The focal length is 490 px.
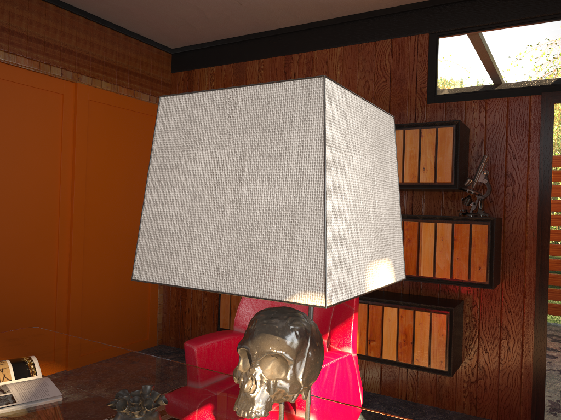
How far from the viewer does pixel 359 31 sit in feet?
11.0

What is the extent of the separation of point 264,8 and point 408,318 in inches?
87.9

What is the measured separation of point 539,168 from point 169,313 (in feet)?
9.99

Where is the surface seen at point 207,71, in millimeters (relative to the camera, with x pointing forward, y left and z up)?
(4035, 603, 1149)

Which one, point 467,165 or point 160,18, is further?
point 160,18

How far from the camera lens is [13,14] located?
3037mm

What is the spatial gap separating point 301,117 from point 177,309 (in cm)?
380

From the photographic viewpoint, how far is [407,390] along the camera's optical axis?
3143 millimetres

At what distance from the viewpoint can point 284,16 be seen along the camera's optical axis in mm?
3436

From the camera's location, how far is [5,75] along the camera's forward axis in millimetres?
3046

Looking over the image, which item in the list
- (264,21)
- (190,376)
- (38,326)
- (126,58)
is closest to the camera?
(190,376)

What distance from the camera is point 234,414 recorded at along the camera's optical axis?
134 centimetres

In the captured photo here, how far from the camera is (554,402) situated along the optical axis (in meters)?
3.19

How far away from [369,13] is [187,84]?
1.65m

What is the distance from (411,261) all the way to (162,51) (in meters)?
2.76

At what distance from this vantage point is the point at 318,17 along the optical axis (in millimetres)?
3425

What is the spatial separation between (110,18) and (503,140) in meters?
2.85

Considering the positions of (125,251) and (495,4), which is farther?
(125,251)

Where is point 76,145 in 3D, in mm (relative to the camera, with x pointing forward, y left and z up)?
(3462, 1454, 463)

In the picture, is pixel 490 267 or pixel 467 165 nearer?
pixel 490 267

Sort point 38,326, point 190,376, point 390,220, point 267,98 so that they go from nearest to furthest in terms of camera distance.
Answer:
point 267,98, point 390,220, point 190,376, point 38,326

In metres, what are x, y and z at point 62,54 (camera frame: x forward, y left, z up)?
(3.33, 1.50, 1.06)

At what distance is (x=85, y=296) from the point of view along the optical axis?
3.58 metres
